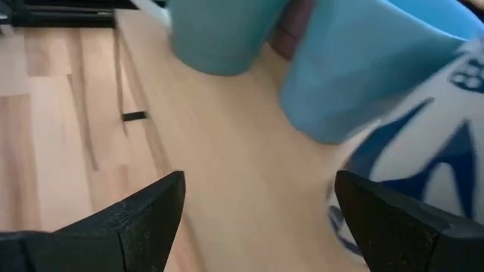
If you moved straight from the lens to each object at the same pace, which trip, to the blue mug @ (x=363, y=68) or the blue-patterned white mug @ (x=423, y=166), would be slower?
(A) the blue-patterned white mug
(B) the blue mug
(B)
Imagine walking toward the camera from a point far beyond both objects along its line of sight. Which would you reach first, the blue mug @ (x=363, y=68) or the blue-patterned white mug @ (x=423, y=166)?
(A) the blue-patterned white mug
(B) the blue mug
(B)
